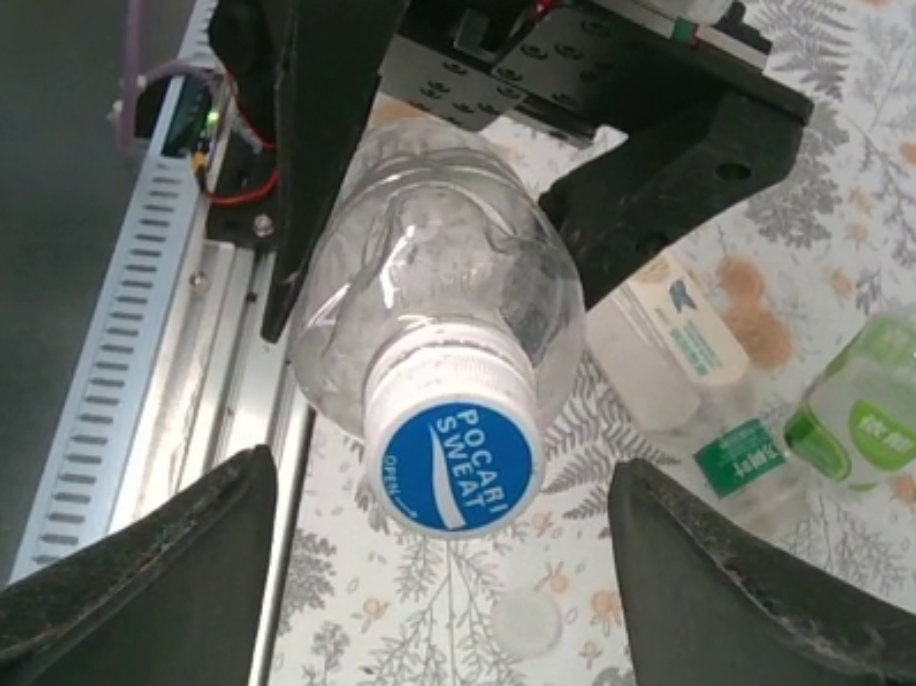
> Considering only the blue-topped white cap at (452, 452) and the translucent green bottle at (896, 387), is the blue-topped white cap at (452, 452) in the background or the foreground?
the foreground
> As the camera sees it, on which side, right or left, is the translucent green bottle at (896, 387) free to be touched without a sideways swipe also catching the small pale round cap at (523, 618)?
right
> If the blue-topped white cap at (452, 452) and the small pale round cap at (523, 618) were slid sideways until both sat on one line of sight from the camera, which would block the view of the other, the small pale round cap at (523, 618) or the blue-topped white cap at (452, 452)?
the blue-topped white cap
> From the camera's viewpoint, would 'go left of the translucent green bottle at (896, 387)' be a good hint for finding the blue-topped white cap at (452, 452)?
yes
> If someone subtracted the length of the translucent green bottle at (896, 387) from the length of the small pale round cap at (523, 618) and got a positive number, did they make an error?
yes
